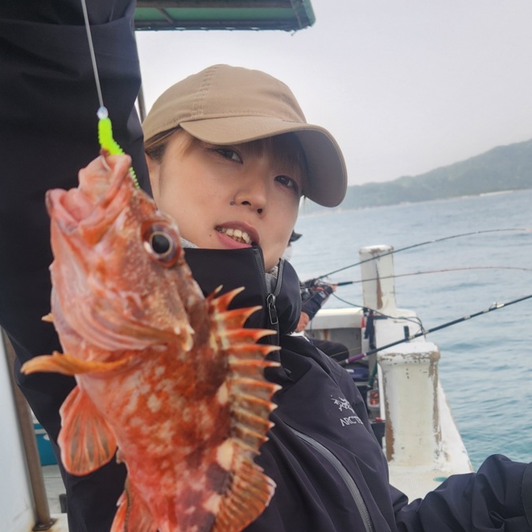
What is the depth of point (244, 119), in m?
0.516
